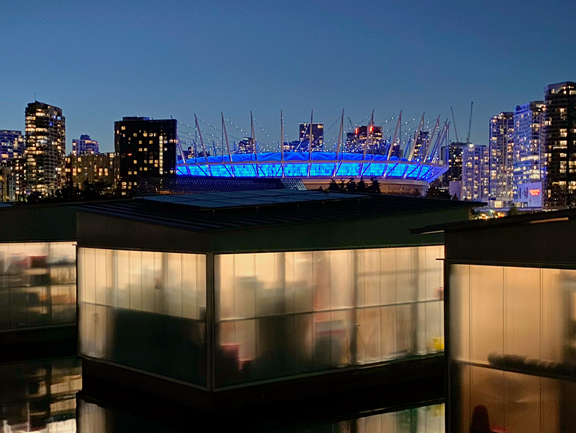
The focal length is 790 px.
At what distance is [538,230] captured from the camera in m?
11.8

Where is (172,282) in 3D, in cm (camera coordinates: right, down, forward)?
(-276, 155, 1867)

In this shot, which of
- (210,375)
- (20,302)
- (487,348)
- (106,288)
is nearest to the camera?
(487,348)

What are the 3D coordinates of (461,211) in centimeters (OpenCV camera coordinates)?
(501, -14, 2334)

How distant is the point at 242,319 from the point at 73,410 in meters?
4.53

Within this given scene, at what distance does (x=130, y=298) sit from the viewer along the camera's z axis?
785 inches

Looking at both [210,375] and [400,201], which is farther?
[400,201]

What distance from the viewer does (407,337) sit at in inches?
837

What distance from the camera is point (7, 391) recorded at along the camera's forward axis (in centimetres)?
1997

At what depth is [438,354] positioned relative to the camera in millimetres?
21922

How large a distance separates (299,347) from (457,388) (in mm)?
6942

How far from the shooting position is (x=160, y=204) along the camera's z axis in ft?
73.9

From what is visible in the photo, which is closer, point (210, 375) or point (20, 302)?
point (210, 375)

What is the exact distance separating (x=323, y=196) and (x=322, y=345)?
19.4 feet

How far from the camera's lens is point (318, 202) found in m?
22.7

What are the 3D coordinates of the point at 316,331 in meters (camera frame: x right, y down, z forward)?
(0.69, 2.80, 19.33)

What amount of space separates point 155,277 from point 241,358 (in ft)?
10.1

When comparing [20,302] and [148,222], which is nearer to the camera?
[148,222]

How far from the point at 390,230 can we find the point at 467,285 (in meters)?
8.43

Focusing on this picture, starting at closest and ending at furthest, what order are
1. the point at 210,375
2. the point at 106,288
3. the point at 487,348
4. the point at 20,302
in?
the point at 487,348 < the point at 210,375 < the point at 106,288 < the point at 20,302

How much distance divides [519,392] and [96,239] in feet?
42.7

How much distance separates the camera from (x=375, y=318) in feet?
67.4

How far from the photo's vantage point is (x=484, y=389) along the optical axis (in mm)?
12161
